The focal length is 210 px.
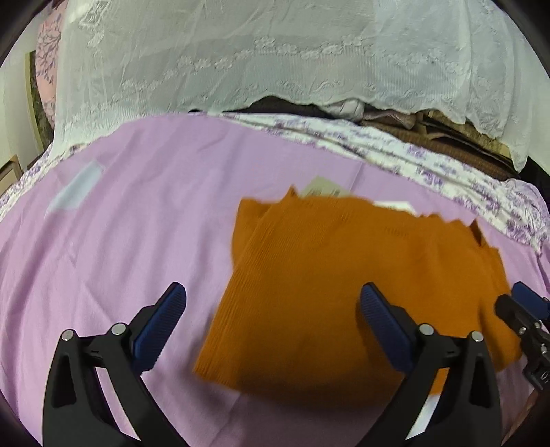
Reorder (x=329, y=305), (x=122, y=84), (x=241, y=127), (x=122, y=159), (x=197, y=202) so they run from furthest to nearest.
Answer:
(x=122, y=84)
(x=241, y=127)
(x=122, y=159)
(x=197, y=202)
(x=329, y=305)

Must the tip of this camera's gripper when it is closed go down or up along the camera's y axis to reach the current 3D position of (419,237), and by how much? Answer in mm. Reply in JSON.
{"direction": "up", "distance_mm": 23}

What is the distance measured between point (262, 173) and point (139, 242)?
180 millimetres

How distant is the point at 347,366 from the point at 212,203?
0.205 metres

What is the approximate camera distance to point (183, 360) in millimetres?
114

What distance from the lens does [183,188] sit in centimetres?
24.9

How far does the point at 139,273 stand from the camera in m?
0.157

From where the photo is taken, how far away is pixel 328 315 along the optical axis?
0.415 ft

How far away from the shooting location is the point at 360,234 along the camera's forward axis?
18.2cm

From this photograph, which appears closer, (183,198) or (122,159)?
(183,198)

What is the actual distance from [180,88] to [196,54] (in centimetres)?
11.6

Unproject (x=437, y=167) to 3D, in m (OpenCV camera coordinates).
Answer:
(0.304, -0.107, 0.292)

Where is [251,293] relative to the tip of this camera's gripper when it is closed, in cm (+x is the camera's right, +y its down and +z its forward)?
(-1.3, 0.9, 0.1)

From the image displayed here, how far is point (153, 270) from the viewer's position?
0.534 ft

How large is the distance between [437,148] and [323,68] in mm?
382

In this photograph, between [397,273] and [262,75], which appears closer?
[397,273]

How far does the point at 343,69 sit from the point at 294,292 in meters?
0.537

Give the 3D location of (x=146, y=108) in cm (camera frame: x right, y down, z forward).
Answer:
(-40.7, -38.0, 51.9)

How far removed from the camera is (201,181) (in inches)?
10.31

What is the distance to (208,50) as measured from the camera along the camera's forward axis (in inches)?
16.08

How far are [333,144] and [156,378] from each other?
1.307 ft

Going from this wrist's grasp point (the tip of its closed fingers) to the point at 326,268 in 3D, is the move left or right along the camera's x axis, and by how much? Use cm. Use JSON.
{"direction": "right", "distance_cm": 4.2}

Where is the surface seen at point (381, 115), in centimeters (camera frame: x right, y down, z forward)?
(29.0, -29.4, 45.4)

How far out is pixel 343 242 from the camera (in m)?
0.176

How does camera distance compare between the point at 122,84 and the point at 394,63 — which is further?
the point at 122,84

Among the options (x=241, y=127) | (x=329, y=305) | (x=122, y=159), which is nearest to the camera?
(x=329, y=305)

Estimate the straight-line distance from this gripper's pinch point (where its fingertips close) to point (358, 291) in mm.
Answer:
65
